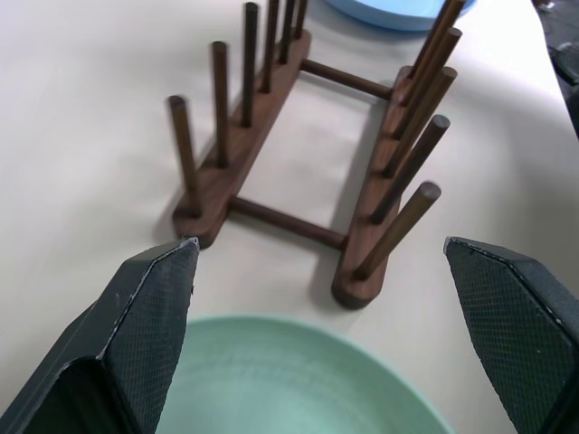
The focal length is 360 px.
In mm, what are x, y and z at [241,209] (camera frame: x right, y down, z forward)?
(-27, -5, 201)

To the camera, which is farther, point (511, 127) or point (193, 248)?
point (511, 127)

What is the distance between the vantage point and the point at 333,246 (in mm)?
204

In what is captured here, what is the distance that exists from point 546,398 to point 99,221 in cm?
19.9

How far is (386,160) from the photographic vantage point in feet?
0.765

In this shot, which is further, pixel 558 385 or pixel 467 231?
pixel 467 231

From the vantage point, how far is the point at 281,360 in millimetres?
165

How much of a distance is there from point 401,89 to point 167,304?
0.257m

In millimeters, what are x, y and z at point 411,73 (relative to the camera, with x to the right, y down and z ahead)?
(96, -115, 280)

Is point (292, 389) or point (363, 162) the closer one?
point (292, 389)

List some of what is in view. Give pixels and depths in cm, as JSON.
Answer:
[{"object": "rack", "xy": [298, 163], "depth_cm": 24.0}]

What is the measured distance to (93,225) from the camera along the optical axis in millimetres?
190

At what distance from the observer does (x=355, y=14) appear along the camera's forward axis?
1.084ft

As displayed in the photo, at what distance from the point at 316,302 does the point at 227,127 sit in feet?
0.333

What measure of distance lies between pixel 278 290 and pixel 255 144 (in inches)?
3.63

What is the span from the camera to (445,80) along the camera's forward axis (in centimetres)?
16.2

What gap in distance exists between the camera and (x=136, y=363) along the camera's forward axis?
0.064m

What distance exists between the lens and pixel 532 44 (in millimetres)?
384
